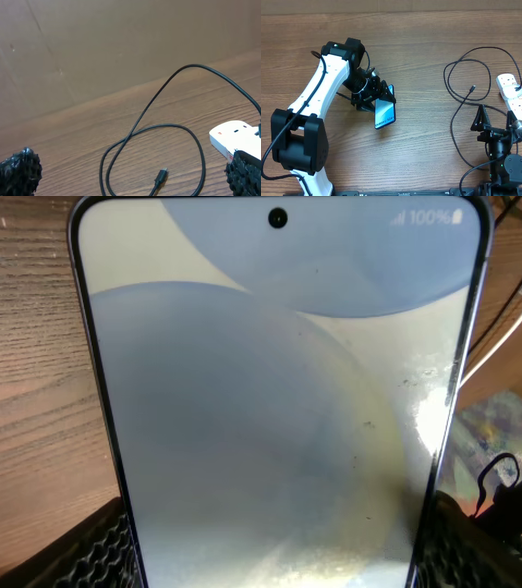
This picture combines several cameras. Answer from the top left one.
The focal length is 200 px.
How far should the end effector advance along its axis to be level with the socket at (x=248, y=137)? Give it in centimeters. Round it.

About 14 centimeters.

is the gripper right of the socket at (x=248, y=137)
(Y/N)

N

